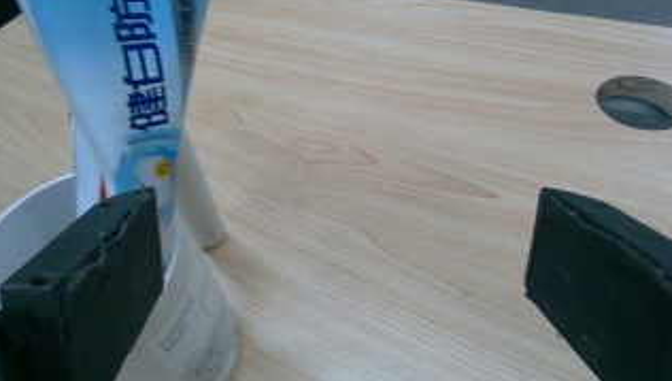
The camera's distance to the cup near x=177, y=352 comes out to 15.7 centimetres.
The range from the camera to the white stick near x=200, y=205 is 22.8 centimetres.
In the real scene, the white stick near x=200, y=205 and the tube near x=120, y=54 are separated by 13.2 centimetres, point to point.
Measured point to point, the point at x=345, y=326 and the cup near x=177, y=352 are 8.9 centimetres apart.
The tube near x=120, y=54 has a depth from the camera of 10.4 centimetres.
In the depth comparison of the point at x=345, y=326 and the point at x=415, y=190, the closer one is the point at x=345, y=326.
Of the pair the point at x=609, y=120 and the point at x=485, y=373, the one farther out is the point at x=609, y=120.
